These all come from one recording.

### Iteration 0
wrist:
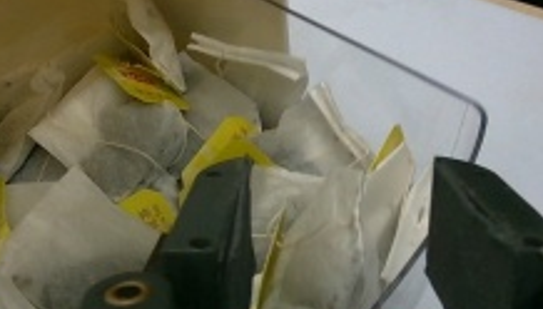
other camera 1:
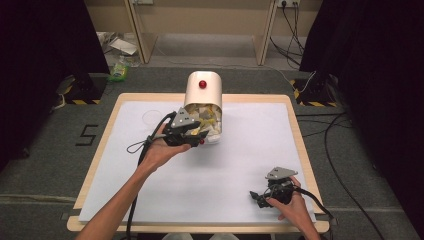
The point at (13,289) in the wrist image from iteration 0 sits 5.6 in from the camera.

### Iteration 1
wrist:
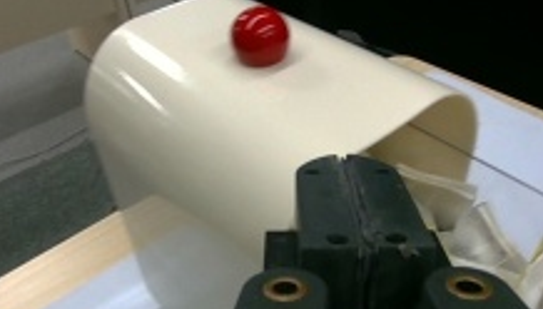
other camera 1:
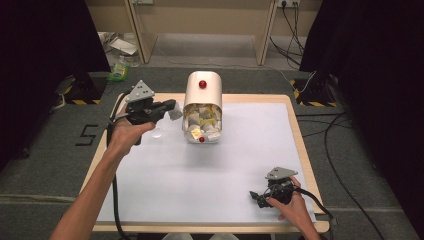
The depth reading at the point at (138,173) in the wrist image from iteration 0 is 6.9 in.
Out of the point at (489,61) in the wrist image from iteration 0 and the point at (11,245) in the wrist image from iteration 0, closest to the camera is the point at (11,245) in the wrist image from iteration 0.
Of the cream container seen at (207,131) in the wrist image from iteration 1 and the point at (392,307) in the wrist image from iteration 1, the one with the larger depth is the cream container seen at (207,131) in the wrist image from iteration 1.
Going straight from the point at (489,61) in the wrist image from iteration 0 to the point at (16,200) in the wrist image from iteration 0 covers 13.3 in.
